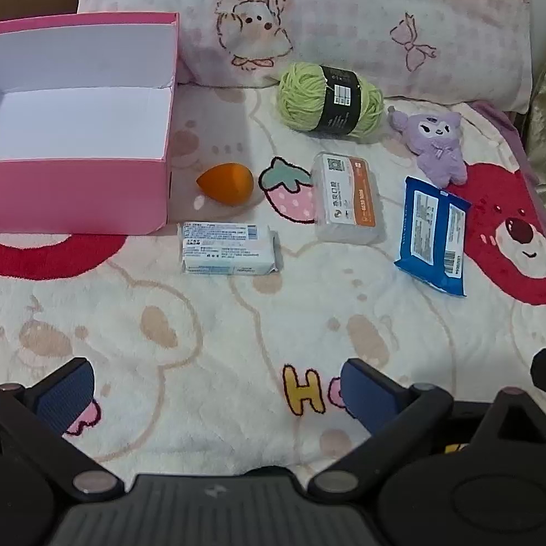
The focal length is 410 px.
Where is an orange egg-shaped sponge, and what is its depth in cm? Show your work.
Position in the image: (226, 183)
Edges: (197, 184), (254, 184)
Size in the image = 254 - 197 = 57 px
Real size ≈ 5.5 cm
Depth = focal length · real size / size in the image = 410 · 5.5 / 57 = 39.6 cm
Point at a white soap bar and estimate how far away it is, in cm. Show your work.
Position in the image: (229, 249)
Edges: (181, 247), (278, 250)
Size in the image = √((278 - 181)² + (250 - 247)²) = 97 px
Real size ≈ 8.5 cm
Depth = focal length · real size / size in the image = 410 · 8.5 / 97 = 35.9 cm
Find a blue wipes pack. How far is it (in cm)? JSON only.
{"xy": [433, 234], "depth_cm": 38.6}
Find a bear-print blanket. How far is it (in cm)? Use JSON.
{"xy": [153, 335], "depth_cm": 33.4}
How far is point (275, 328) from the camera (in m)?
0.344
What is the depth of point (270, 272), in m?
0.369
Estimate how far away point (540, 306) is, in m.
0.370
